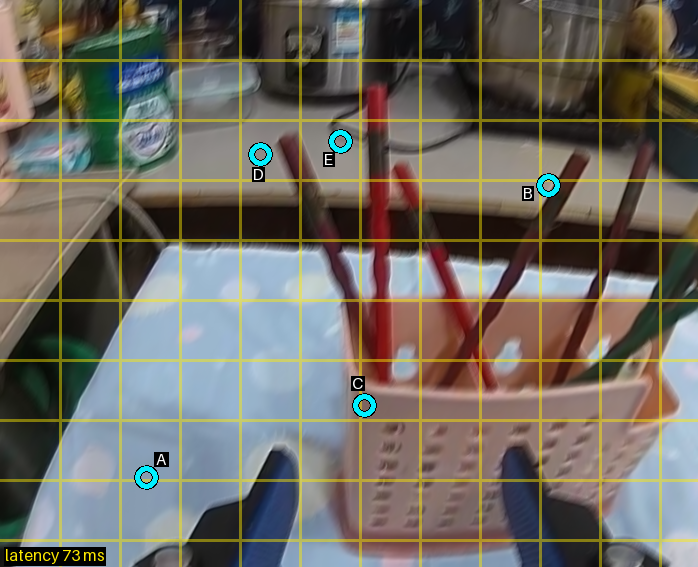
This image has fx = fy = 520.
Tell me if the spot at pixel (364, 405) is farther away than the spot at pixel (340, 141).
No.
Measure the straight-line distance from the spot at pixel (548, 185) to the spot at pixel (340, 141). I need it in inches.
Somewhere around 11.5 in.
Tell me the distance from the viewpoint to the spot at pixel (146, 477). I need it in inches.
That's 12.2 in.
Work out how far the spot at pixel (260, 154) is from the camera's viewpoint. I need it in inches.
It's about 26.9 in away.
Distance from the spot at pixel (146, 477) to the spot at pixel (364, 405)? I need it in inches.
I get 7.6 in.
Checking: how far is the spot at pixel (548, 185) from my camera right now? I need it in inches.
That's 24.7 in.
